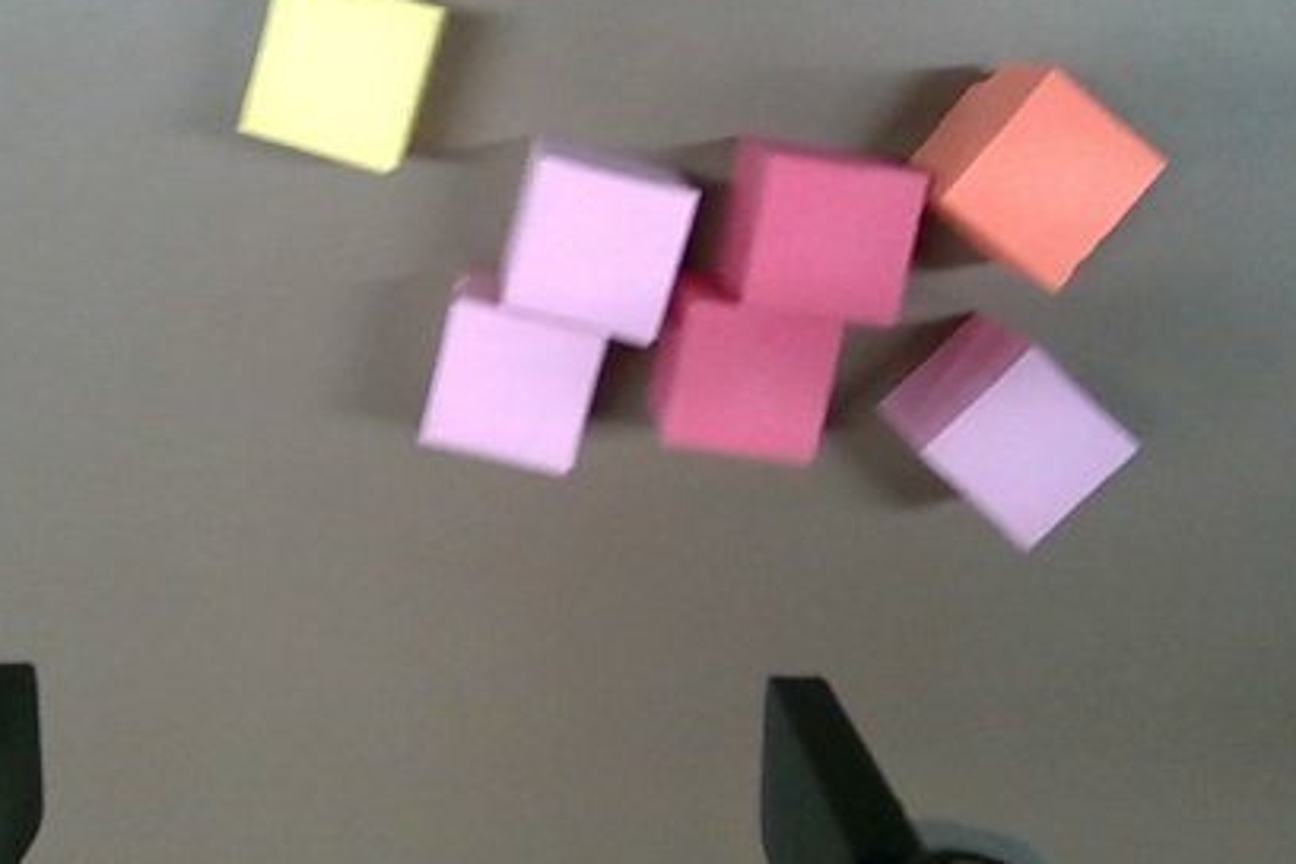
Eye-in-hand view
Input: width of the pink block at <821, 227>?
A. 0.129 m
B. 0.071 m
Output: B
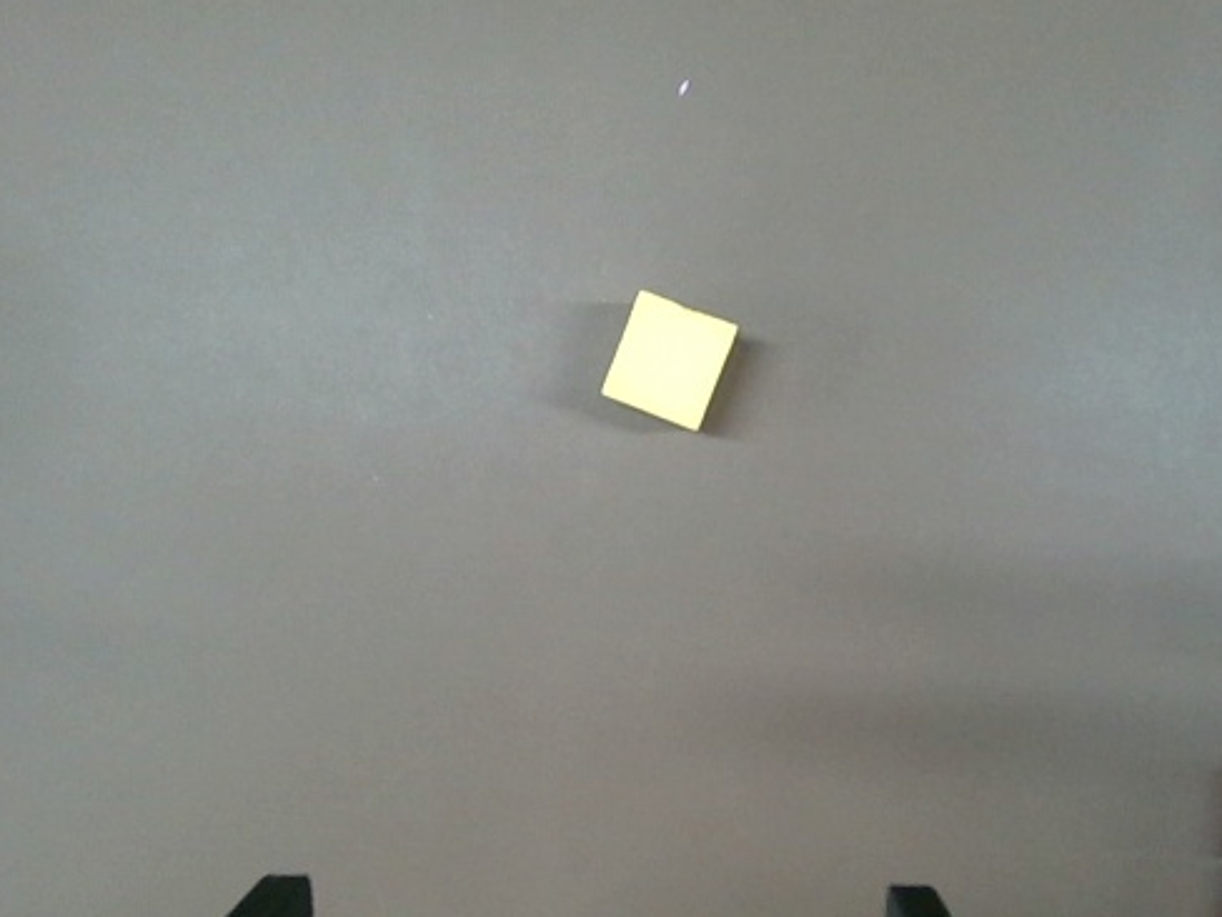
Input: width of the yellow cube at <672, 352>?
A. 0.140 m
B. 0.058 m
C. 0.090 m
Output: B
